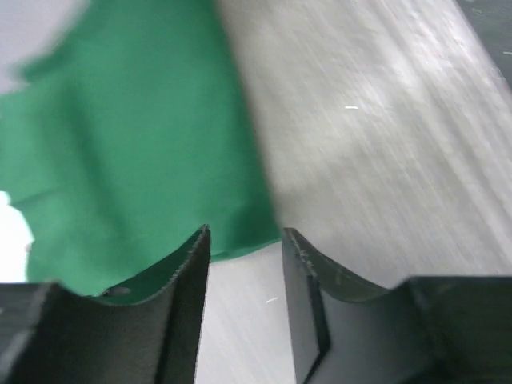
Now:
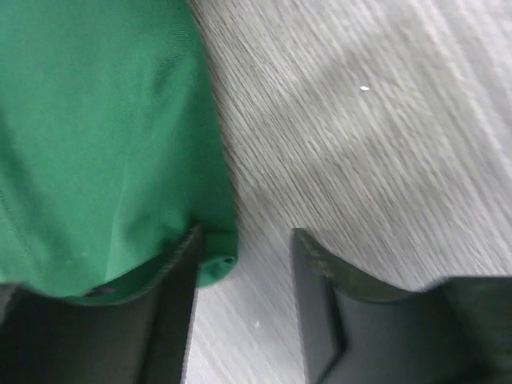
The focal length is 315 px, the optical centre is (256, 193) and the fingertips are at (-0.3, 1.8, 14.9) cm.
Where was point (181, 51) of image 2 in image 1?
[223, 80]
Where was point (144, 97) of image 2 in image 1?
[199, 114]
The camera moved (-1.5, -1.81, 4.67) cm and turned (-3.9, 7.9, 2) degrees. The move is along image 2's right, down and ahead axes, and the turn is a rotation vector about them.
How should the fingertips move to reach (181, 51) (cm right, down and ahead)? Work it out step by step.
Same point in image 1: (223, 80)
Lens distortion: small
Corrected for the turn = (223, 80) rotated by (3.9, -7.9, -2) degrees = (172, 54)
Disparity in x = 172 - 181 = -9 px, too small to triangulate
Estimated depth ≈ 13.9 cm
Right of the camera = (x - centre x) × depth / focal length = (181 - 256) × 13.9 / 315 = -3.3 cm
Down from the camera = (y - centre y) × depth / focal length = (51 - 193) × 13.9 / 315 = -6.3 cm
From the fingertips = (right, down, depth) - fingertips = (-3.3, -6.3, 13.9) - (-0.3, 1.8, 14.9) = (-3.0, -8.1, -1.0) cm
Is that point where the fingertips would close? no
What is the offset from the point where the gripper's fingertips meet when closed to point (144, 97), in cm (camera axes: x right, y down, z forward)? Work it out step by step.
Same point in image 1: (199, 114)
Lens distortion: small
Corrected for the turn = (199, 114) rotated by (3.9, -7.9, -2) degrees = (148, 90)
Disparity in y = 90 - 97 = -7 px, too small to triangulate
Estimated depth ≈ 15.0 cm
Right of the camera = (x - centre x) × depth / focal length = (144 - 256) × 15.0 / 315 = -5.3 cm
Down from the camera = (y - centre y) × depth / focal length = (97 - 193) × 15.0 / 315 = -4.6 cm
From the fingertips = (right, down, depth) - fingertips = (-5.3, -4.6, 15.0) - (-0.3, 1.8, 14.9) = (-5.0, -6.4, 0.1) cm
Is that point where the fingertips would close? no
